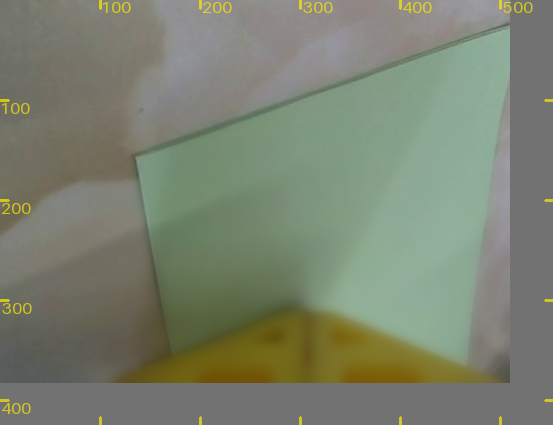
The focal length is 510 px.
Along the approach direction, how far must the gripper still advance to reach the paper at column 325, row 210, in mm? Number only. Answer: 7
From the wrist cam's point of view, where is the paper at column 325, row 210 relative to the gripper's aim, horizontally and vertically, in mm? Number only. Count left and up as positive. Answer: -3, 23
